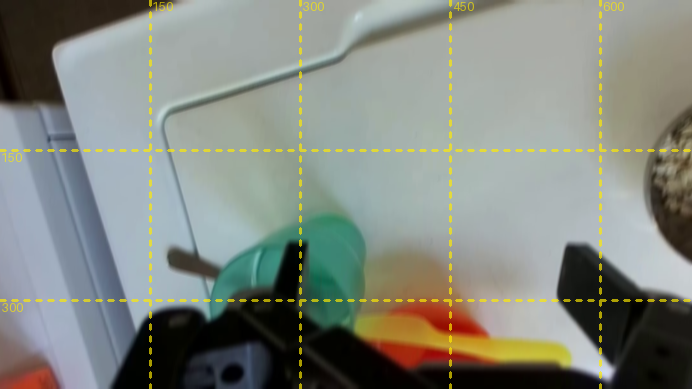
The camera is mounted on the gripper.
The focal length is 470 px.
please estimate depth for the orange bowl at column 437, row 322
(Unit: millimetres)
356
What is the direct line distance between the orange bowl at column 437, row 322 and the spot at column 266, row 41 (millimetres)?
265
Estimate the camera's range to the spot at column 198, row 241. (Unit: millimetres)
428
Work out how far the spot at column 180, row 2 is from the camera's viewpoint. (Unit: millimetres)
403
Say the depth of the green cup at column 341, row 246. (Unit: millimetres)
315
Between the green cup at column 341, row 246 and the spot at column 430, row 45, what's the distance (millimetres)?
172
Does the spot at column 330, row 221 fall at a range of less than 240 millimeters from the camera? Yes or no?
No.
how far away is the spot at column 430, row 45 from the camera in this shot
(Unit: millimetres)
367
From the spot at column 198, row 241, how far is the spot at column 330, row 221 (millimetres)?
132
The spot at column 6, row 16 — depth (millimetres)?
1503
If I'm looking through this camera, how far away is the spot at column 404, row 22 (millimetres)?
376
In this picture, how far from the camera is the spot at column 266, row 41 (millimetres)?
392
